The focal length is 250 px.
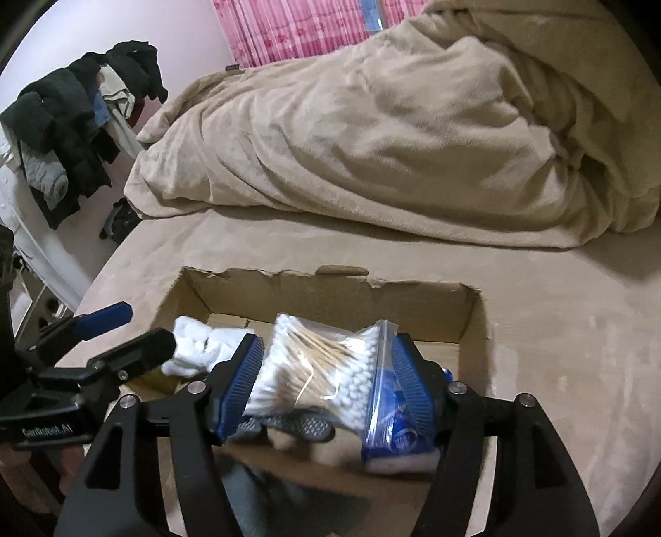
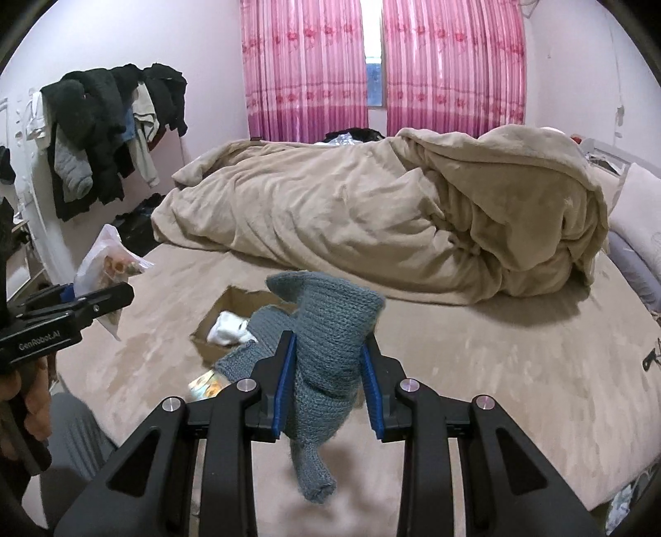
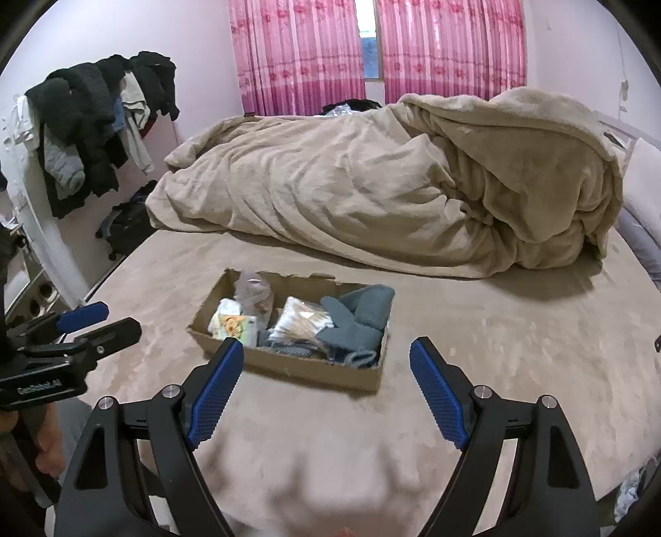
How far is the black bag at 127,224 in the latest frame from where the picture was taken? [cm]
111.8cm
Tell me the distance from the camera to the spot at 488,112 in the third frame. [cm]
25.3cm
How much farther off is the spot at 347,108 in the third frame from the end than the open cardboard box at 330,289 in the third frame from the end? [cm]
6.2cm
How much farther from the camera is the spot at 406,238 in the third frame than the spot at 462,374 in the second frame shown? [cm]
8.6cm
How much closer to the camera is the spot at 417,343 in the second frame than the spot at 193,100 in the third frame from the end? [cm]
7.4cm
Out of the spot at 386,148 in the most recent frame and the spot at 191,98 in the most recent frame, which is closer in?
the spot at 386,148 in the most recent frame
